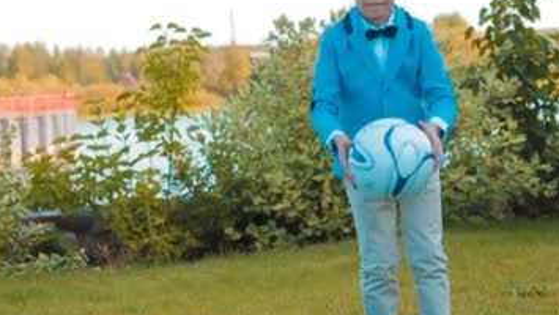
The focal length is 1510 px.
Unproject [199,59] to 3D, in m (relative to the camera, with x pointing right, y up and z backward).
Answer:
(-0.54, 0.66, -10.19)

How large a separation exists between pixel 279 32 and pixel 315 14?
0.29 metres

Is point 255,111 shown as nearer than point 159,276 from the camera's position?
No

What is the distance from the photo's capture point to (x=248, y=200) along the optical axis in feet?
33.4

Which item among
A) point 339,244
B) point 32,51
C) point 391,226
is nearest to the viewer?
point 391,226

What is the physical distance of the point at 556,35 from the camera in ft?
36.9

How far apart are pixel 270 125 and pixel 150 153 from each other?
93 centimetres

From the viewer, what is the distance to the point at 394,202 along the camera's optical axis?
198 inches

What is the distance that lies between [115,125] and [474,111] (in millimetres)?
2414

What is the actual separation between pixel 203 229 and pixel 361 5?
5.23 meters

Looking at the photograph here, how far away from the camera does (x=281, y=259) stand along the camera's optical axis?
921 centimetres

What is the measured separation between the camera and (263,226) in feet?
33.3

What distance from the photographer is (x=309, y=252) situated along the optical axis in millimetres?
9424

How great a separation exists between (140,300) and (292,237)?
2388 millimetres

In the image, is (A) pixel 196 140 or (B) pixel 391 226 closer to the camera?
(B) pixel 391 226

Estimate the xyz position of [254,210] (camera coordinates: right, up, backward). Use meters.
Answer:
(-0.17, -0.35, -10.05)

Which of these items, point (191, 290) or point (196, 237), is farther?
point (196, 237)

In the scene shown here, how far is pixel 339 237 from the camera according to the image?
10.1 meters

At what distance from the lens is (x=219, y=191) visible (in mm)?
10150

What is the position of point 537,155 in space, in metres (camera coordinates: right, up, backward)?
(1.80, 0.02, -10.63)

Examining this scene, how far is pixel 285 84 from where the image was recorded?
10.6 meters

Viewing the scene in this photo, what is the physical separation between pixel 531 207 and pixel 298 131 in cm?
181

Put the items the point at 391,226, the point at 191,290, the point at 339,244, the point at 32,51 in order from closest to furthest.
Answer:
the point at 391,226
the point at 191,290
the point at 339,244
the point at 32,51
